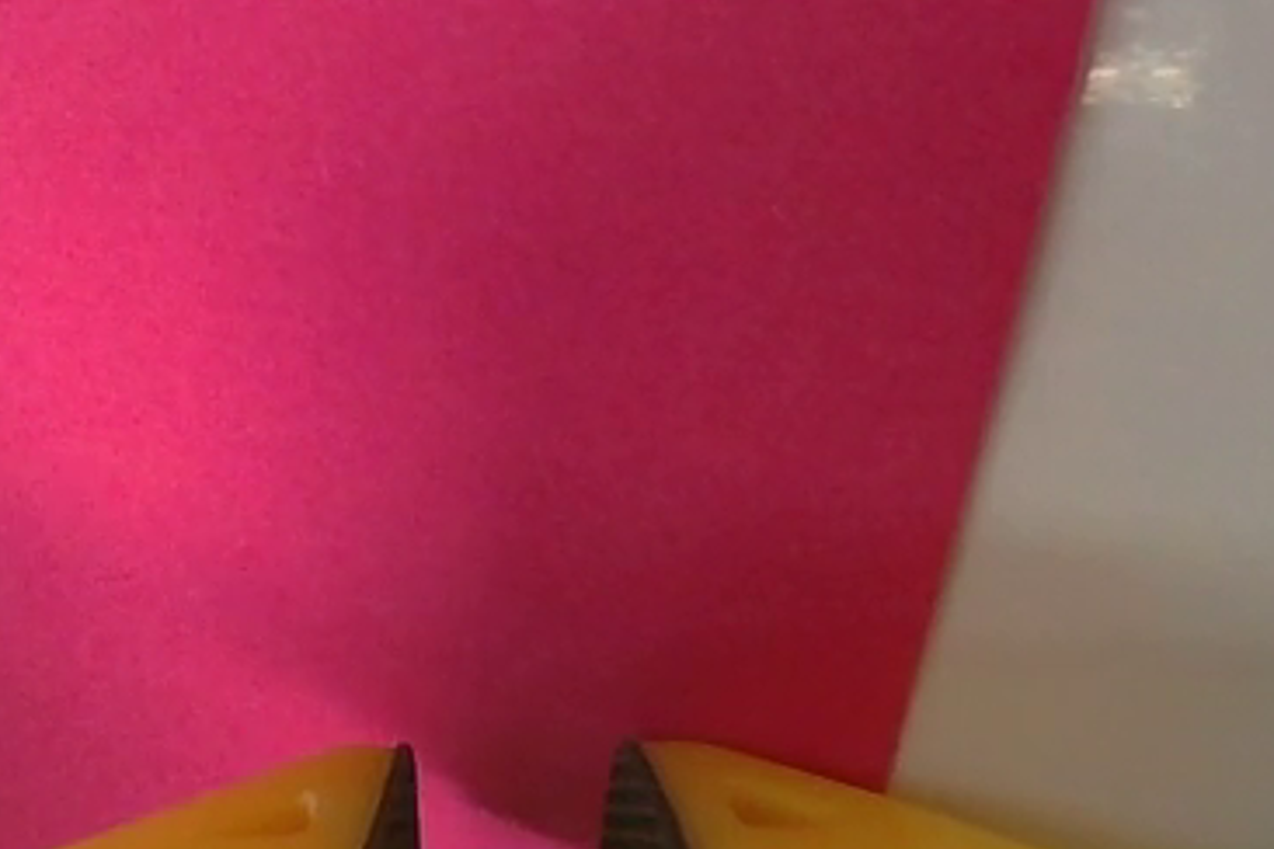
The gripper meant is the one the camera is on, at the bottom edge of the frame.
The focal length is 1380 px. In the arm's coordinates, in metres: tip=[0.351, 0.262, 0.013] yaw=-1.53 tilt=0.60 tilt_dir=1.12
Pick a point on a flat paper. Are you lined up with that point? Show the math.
Flat paper: pixel (433, 328)
Spot straight below the gripper: (550, 788)
Gap right in the image ≈ -0.008 m
Gap up in the image ≈ 0.032 m
Image right, in the arm's axes = (cos(yaw), sin(yaw)) = (cos(-1.53), sin(-1.53)) = (0.041, -0.999)
Image up, in the arm's axes = (-sin(yaw), cos(yaw)) = (0.999, 0.041)
Move = gap right * image right + gap up * image up = -0.008 * (0.041, -0.999) + 0.032 * (0.999, 0.041) = (0.032, 0.009) m
Target = tip + move = (0.351, 0.262) + (0.032, 0.009) = (0.383, 0.271) m
Length of the move = sqrt(0.032^2 + 0.009^2) = 0.033 m
Lined up (within 0.02 m)? 0.033 >= 0.02, so no
